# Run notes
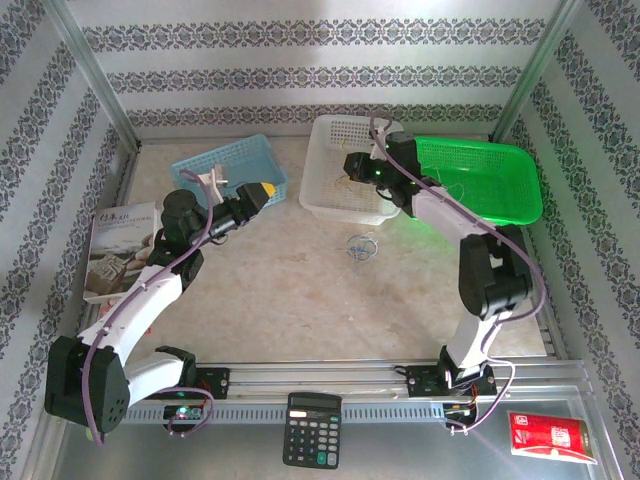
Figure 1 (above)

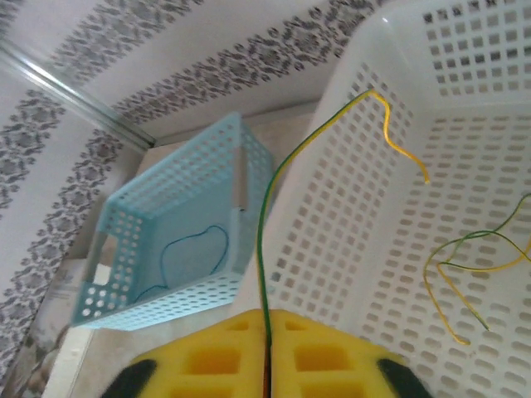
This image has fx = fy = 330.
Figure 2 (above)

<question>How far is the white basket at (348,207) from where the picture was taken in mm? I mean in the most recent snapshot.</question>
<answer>265 mm</answer>
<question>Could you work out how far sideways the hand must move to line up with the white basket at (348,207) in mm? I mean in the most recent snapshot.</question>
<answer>67 mm to the right</answer>
